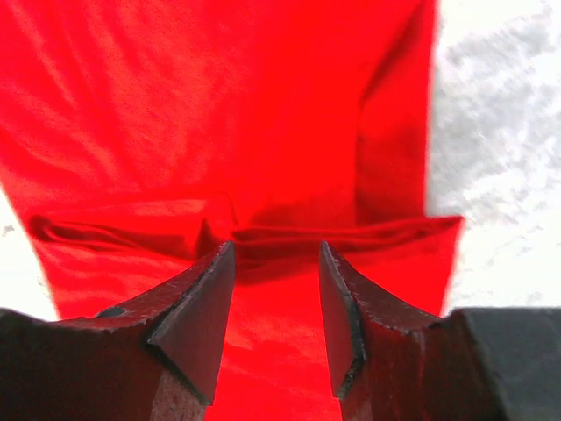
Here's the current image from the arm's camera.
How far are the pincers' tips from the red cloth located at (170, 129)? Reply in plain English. That's about 8.6 centimetres.
